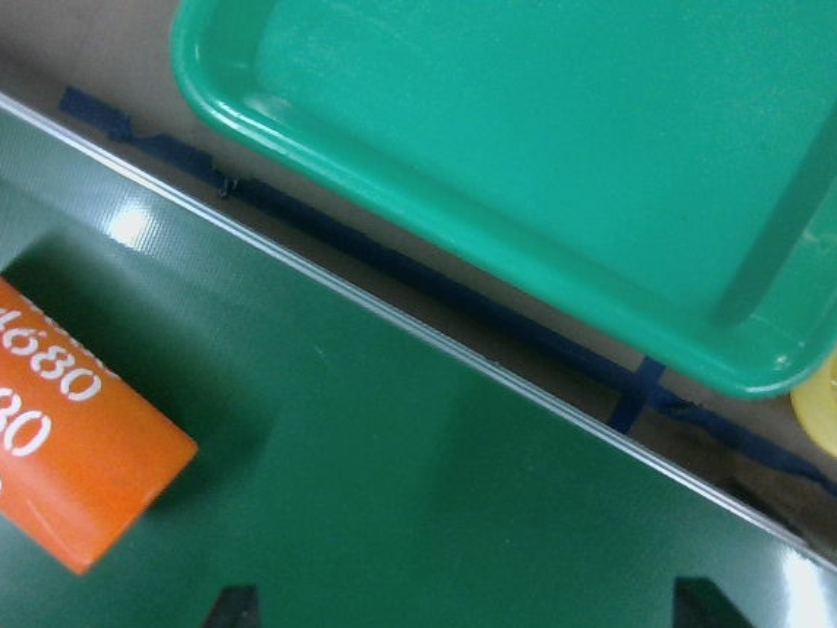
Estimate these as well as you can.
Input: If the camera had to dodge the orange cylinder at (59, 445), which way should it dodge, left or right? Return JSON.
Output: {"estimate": "right"}
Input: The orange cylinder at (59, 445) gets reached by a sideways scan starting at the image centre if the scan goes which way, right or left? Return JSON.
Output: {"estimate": "left"}
